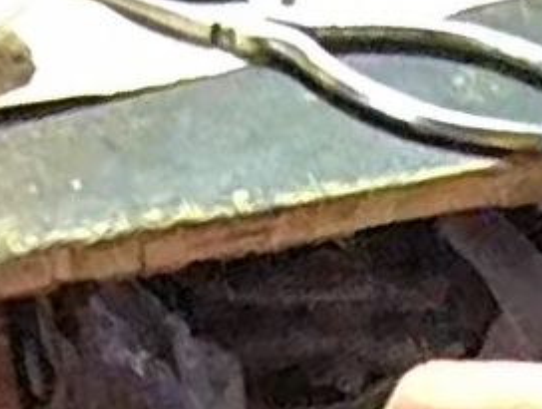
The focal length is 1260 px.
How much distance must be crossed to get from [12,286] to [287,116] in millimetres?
93

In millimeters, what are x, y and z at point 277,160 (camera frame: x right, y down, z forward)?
(2, -12, 347)

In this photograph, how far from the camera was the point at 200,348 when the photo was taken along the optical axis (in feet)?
1.357

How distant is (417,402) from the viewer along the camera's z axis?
25.7 centimetres

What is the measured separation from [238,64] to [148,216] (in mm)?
70

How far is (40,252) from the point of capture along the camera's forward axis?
1.058 ft

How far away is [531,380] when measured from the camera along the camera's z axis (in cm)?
25.9

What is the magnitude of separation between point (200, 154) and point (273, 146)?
0.82 inches

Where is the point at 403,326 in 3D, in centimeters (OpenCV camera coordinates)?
(4.8, 4.4, 46.0)

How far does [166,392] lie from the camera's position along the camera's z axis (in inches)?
16.22

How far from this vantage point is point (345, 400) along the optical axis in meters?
0.456

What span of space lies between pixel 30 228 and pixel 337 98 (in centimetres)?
9.8

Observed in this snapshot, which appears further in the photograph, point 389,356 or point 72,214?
point 389,356

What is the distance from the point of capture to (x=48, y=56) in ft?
1.231

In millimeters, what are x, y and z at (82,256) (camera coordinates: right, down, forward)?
(-49, 14, 325)

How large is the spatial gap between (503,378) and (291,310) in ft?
0.665

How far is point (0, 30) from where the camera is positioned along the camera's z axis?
0.379 m

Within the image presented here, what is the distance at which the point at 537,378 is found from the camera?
10.23 inches

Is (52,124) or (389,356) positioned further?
(389,356)

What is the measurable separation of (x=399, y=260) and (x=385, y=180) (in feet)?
0.403
